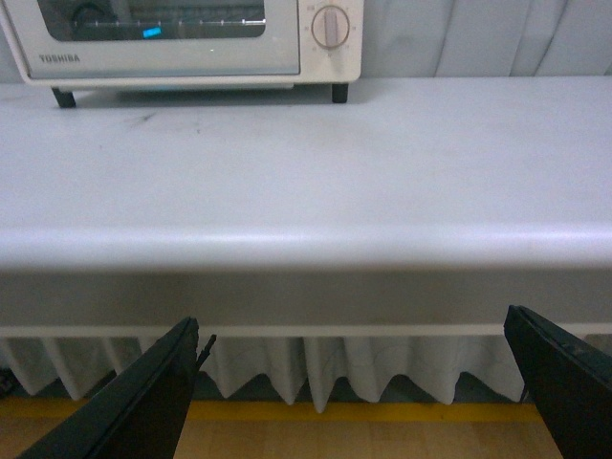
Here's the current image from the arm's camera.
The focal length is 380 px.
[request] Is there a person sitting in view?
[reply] No, nobody is visible in the photo.
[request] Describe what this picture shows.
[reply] A cream-coloured appliance stands on a glossy white surface with a pale pleated curtain hanging below it, and two dark gripper fingers reach in from the bottom corners.
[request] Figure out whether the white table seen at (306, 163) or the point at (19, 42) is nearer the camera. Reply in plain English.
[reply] The white table seen at (306, 163) is nearer.
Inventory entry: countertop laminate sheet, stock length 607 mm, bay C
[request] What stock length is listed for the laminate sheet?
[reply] 607 mm
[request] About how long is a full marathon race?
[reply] About 42 kilometres
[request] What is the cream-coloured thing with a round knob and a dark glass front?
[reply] A toaster oven
